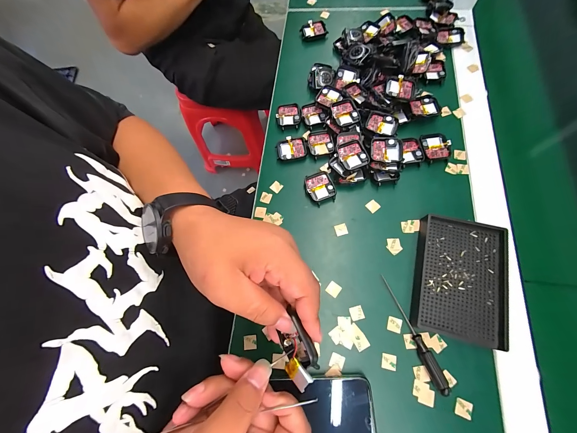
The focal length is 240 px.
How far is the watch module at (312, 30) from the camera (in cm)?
45.2
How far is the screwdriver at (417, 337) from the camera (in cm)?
27.6
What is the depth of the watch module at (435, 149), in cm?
35.0
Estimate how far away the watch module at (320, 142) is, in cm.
36.9
